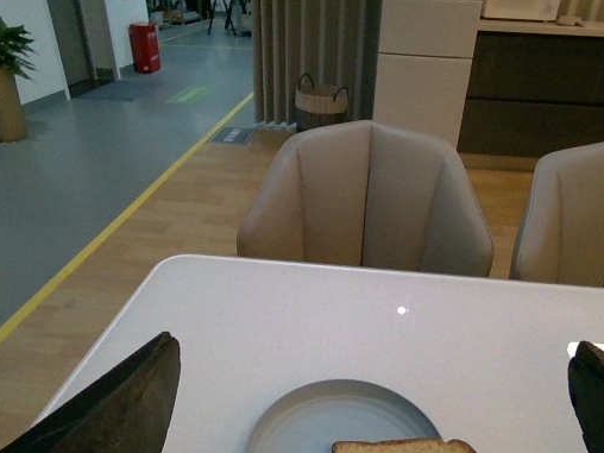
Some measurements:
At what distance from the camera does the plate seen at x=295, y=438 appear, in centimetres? 48.3 centimetres.
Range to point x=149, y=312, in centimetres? 70.9 centimetres.
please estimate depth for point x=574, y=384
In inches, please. 3.6 inches.
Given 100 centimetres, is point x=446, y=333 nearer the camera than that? Yes.
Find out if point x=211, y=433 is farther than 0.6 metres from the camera No.
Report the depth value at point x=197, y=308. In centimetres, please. 71.7 centimetres.
